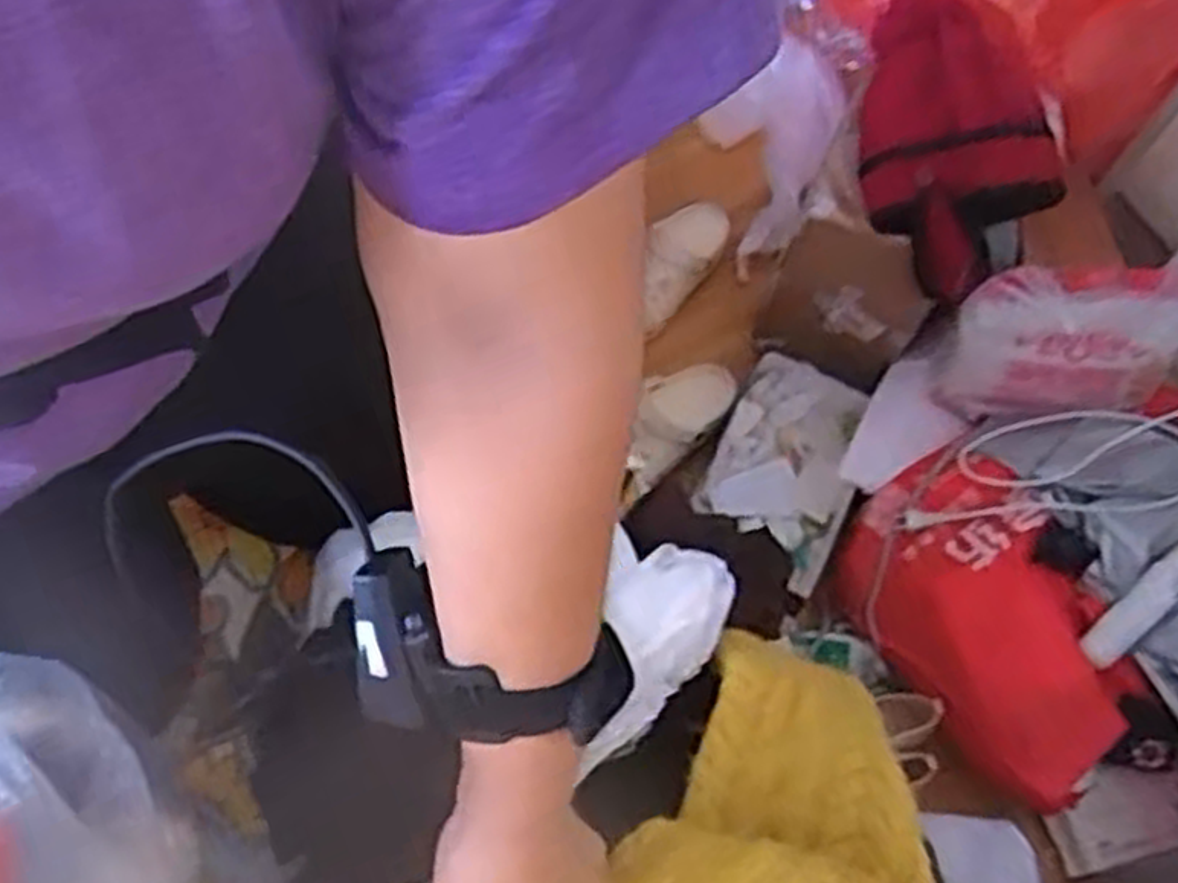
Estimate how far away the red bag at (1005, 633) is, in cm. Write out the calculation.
Opposite edges: (876, 492), (1102, 763)
Real span ≈ 37.1 cm
Span in pixels = √((1102 − 876)² + (763 − 492)²) = 353 px
Focal length ≈ 1110 px
Distance = focal length × real span / span in pixels = 1110 × 37.1 / 353 = 116.7 cm
